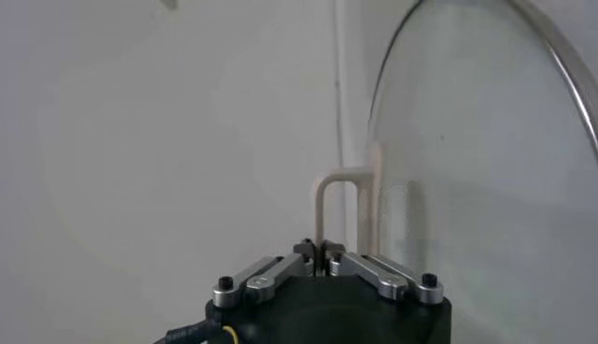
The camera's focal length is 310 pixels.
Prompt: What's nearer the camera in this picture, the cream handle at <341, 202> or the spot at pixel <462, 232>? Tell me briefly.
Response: Closer: the spot at pixel <462, 232>

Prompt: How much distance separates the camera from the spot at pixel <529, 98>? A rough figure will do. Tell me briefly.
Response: Roughly 12 cm from the viewpoint.

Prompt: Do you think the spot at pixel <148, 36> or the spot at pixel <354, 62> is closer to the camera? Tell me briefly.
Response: The spot at pixel <354, 62>, by the look of it.

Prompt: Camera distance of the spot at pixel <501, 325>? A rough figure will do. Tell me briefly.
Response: It's roughly 14 cm from the lens.

